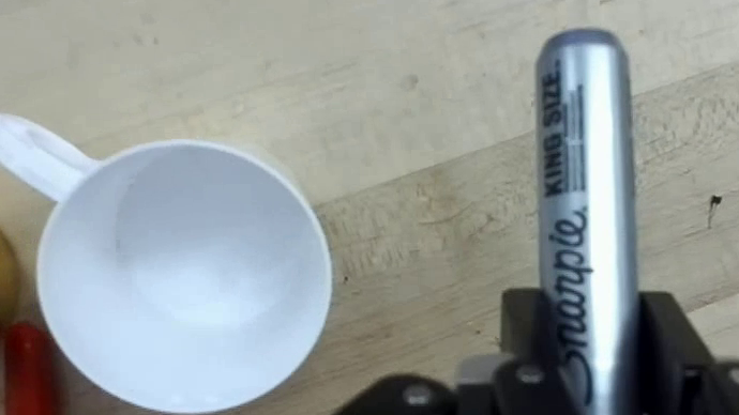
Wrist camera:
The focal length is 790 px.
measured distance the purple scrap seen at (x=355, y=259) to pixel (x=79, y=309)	not in frame
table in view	yes
